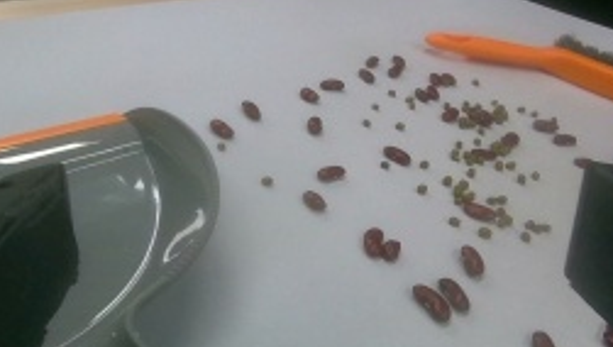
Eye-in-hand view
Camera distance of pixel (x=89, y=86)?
30.3 centimeters

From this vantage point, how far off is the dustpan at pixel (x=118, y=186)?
23.0 centimeters

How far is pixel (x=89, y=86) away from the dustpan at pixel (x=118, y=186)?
10.3 centimeters

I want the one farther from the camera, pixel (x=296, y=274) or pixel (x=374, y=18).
pixel (x=374, y=18)

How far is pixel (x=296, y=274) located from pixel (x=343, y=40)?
27.0 centimeters

